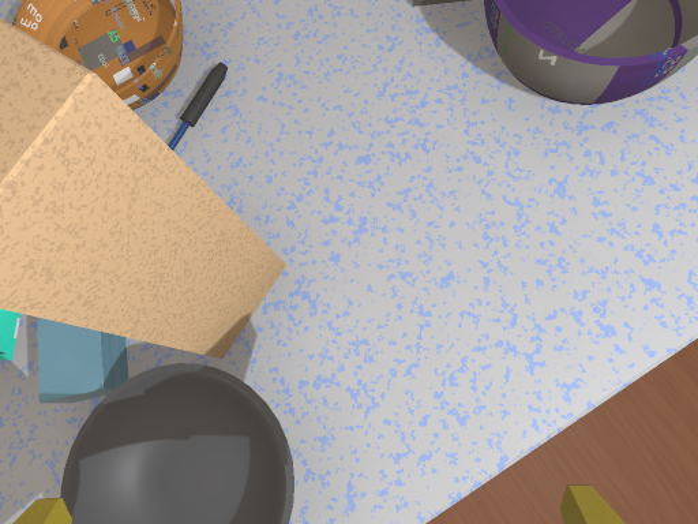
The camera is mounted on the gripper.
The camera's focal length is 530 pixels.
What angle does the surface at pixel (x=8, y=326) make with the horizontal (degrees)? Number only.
90

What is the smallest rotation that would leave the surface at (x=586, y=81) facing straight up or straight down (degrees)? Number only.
85

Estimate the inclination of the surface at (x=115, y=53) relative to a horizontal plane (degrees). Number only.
0

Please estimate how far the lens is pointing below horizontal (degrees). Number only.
73

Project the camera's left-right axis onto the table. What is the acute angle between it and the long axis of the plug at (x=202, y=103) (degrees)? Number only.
61

